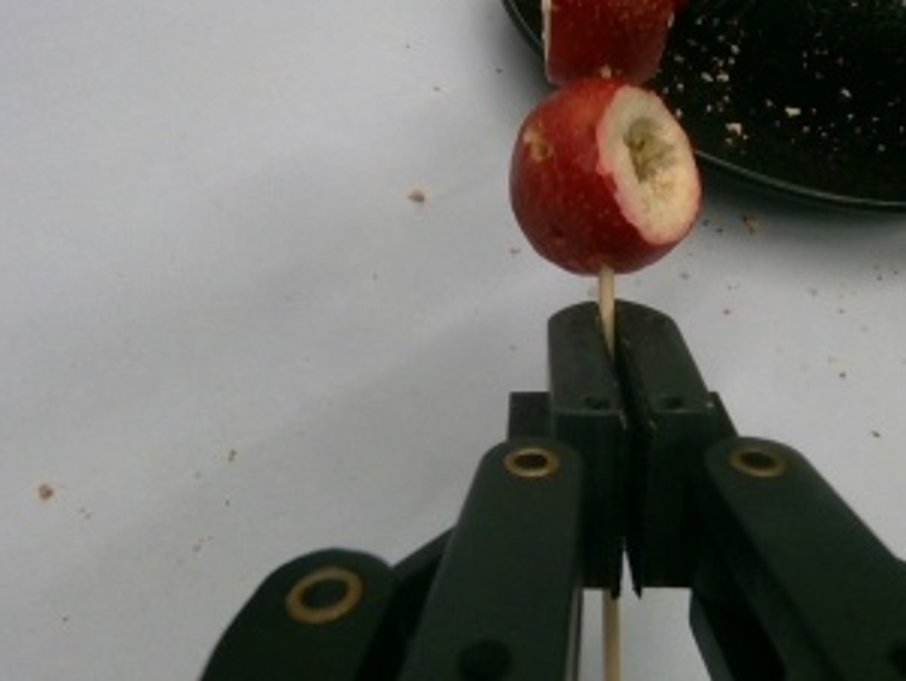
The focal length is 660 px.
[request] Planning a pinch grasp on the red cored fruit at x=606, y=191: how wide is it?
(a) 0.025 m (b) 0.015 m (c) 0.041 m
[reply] (a)
